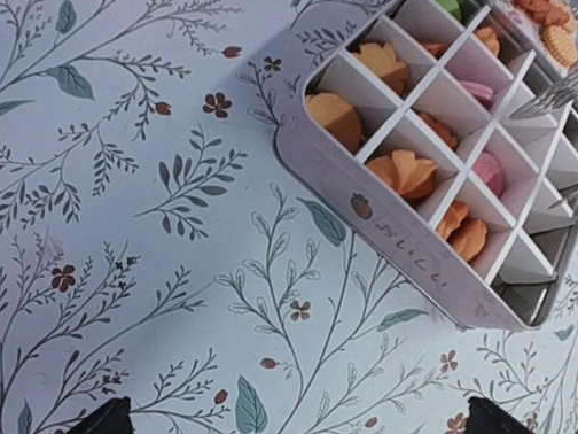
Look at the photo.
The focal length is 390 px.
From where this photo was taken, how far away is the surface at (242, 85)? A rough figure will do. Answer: The distance between the lens and the surface at (242, 85) is 0.22 meters.
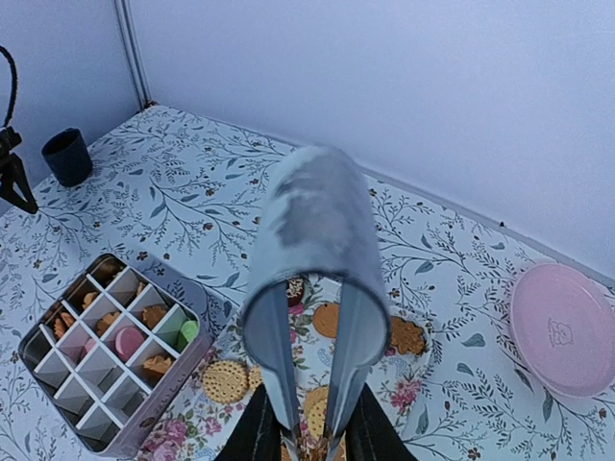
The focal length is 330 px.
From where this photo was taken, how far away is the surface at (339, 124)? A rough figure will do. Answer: The distance between the lens and the surface at (339, 124) is 0.54 meters.
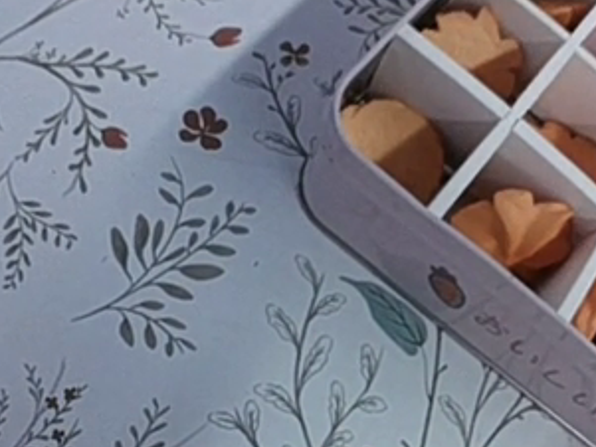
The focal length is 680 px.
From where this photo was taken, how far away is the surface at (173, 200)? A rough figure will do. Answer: The distance between the lens and the surface at (173, 200) is 0.22 meters.
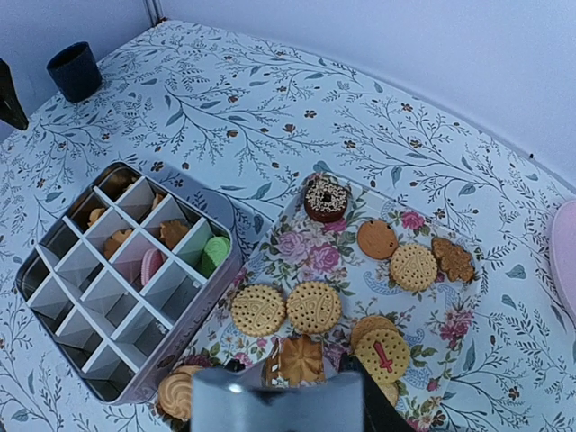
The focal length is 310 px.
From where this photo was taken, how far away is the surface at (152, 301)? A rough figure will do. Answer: The distance between the lens and the surface at (152, 301) is 0.24 meters.
